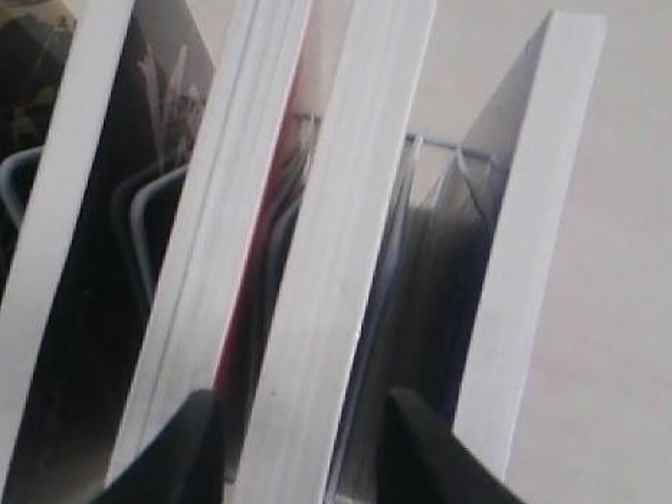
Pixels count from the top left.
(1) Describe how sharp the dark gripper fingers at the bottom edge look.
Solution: blurry and out of focus
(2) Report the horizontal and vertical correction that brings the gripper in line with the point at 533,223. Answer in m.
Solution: right 0.046 m, up 0.027 m
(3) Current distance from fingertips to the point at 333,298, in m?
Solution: 0.033 m
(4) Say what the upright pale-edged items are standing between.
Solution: metal wire dividers
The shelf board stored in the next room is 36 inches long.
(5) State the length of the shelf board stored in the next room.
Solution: 36 inches
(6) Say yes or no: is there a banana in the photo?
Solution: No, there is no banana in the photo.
